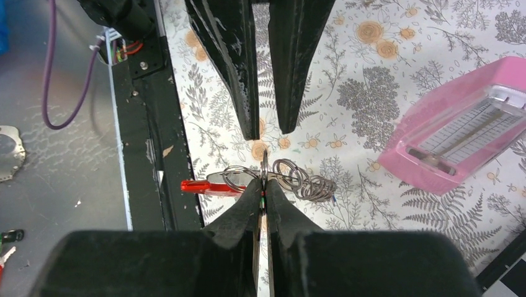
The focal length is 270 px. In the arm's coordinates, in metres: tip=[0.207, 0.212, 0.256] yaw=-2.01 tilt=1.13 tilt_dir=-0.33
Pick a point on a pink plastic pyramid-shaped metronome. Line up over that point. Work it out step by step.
Pink plastic pyramid-shaped metronome: pixel (463, 124)
Spot straight below the gripper: (305, 204)
Error right in the picture ≈ 0.149 m
Error up in the picture ≈ 0.058 m
Picture right, in the arm's axes = (cos(yaw), sin(yaw)) = (cos(-2.01), sin(-2.01)) = (-0.425, -0.905)
Picture up, in the arm's axes = (-sin(yaw), cos(yaw)) = (0.905, -0.425)
Move = error right * picture right + error up * picture up = 0.149 * (-0.425, -0.905) + 0.058 * (0.905, -0.425) = (-0.011, -0.159) m
Target = tip + move = (0.207, 0.212) + (-0.011, -0.159) = (0.196, 0.053) m
Length of the move = sqrt((-0.011)^2 + (-0.159)^2) = 0.159 m
Lined up to begin with (within 0.02 m)? 0.159 >= 0.02, so no
